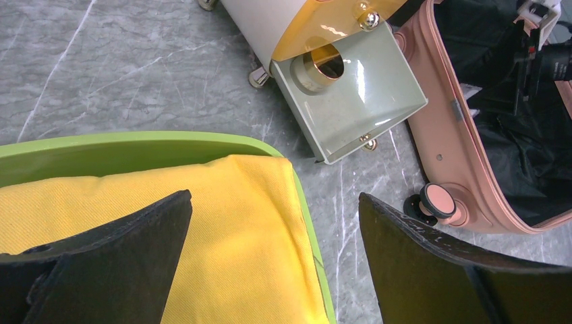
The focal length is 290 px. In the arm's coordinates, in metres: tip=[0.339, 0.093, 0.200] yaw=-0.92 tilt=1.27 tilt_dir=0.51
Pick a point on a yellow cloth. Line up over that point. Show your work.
Yellow cloth: pixel (245, 281)
Spot straight below the gripper: (223, 225)
Gap right in the image ≈ 0.022 m
Gap up in the image ≈ -0.044 m
Image right, in the arm's axes = (cos(yaw), sin(yaw)) = (cos(-0.92), sin(-0.92)) = (0.606, -0.796)
Image up, in the arm's axes = (-sin(yaw), cos(yaw)) = (0.796, 0.606)
Move = gap right · image right + gap up · image up = 0.022 · (0.606, -0.796) + (-0.044) · (0.796, 0.606) = (-0.022, -0.044) m
Target = tip + move = (0.339, 0.093) + (-0.022, -0.044) = (0.317, 0.049) m
Length of the move = √((-0.022)² + (-0.044)²) = 0.049 m
Lined up to begin with (within 0.02 m)? 0.049 ≥ 0.02, so no
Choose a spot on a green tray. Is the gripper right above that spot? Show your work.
Green tray: pixel (112, 153)
Spot straight below the gripper: (223, 225)
Gap right in the image ≈ -0.092 m
Gap up in the image ≈ 0.050 m
Image right, in the arm's axes = (cos(yaw), sin(yaw)) = (cos(-0.92), sin(-0.92)) = (0.606, -0.796)
Image up, in the arm's axes = (-sin(yaw), cos(yaw)) = (0.796, 0.606)
Move = gap right · image right + gap up · image up = -0.092 · (0.606, -0.796) + 0.050 · (0.796, 0.606) = (-0.016, 0.104) m
Target = tip + move = (0.339, 0.093) + (-0.016, 0.104) = (0.323, 0.197) m
Length of the move = √((-0.016)² + 0.104²) = 0.105 m
Lined up (within 0.02 m)? 0.105 ≥ 0.02, so no
